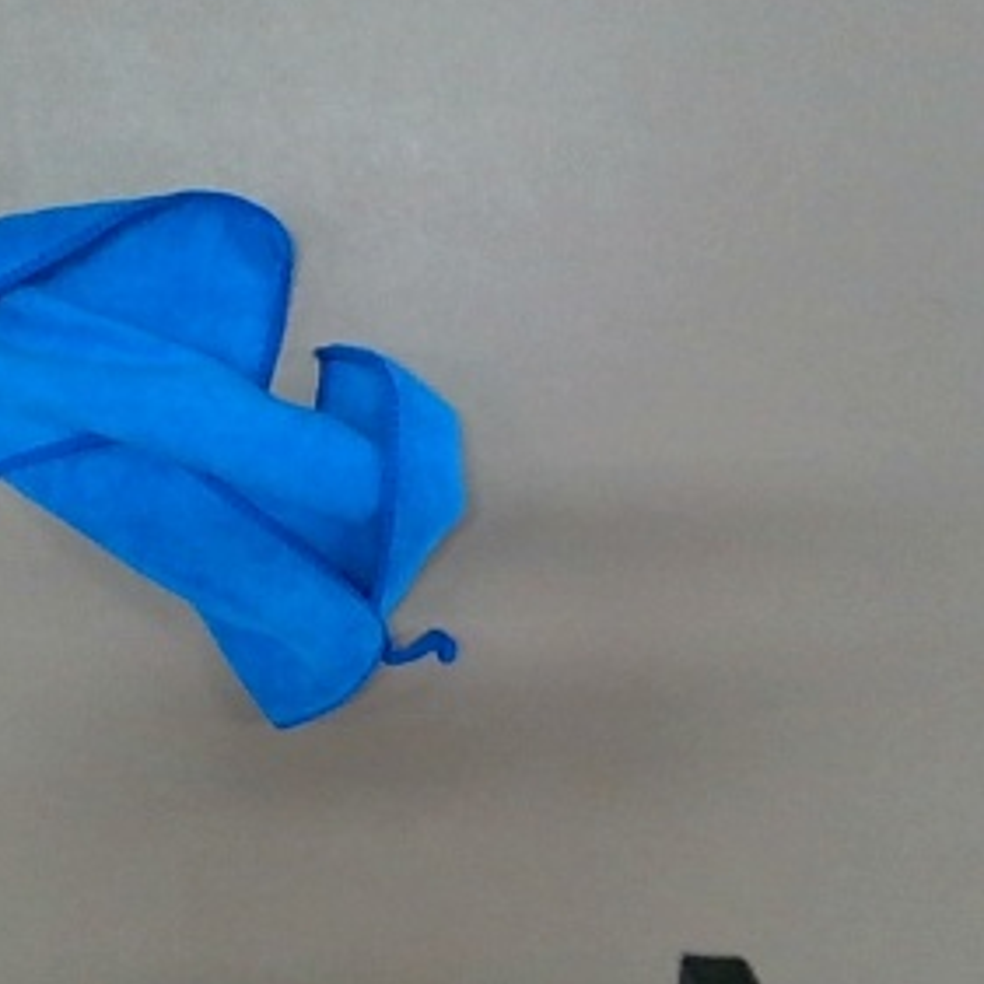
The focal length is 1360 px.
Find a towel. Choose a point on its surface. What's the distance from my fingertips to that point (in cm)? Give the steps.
Where the fingertips would meet: at (290, 982), depth ≈ 16.4 cm
Towel: at (78, 351), depth ≈ 53.1 cm
Forward = object depth − fingertip depth = 53.1 − 16.4 = 36.7 cm
Right of the fingertips ≈ -10.7 cm
Down from the fingertips ≈ -11.3 cm
Straight-line distance = √(forward² + right² + down²) = √(36.7² + (-10.7)² + (-11.3)²) = 39.9 cm
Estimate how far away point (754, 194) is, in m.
0.54
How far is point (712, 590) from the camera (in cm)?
55.9
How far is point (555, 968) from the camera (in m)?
0.58
